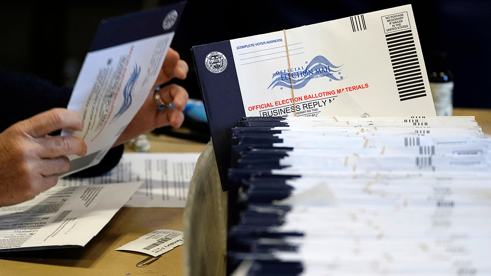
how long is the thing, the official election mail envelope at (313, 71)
~0.225 meters
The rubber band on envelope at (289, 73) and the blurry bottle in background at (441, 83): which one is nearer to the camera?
The rubber band on envelope
